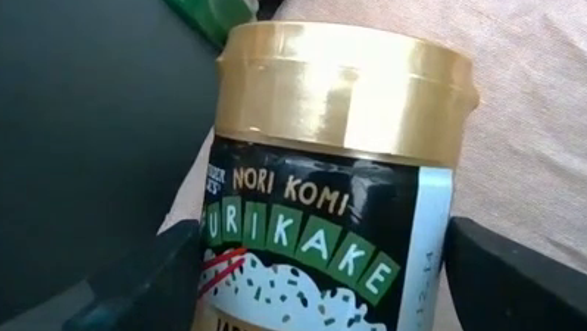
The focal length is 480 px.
At what distance from the camera does the furikake jar at (x=321, y=249) appear? Tell me briefly.
8.0 cm, roughly.
Checking: how far is the spot at pixel (x=414, y=50) from my camera right now? Tell me briefly.
8.2 cm or so.
What is the direct line distance between the pink cloth at (x=580, y=87) and the furikake jar at (x=321, y=249)? Tell me briefly.
Best guess: 9.6 cm.
In three-dimensional space, how far apart are the spot at pixel (x=414, y=50) and the spot at pixel (x=9, y=302)? Tell me briefly.
About 13.2 cm.
distance the spot at pixel (x=536, y=171) and the spot at pixel (x=106, y=97)
Tell me briefly.
Straight line: 12.1 cm.
How much distance lies between the spot at pixel (x=474, y=37) and the spot at pixel (x=417, y=178), point to point? Tell me briefly.
approx 6.4 cm
Between the spot at pixel (x=470, y=15) and the spot at pixel (x=417, y=178), which is nearer the lens? Answer in a sentence.
The spot at pixel (x=417, y=178) is nearer the lens.
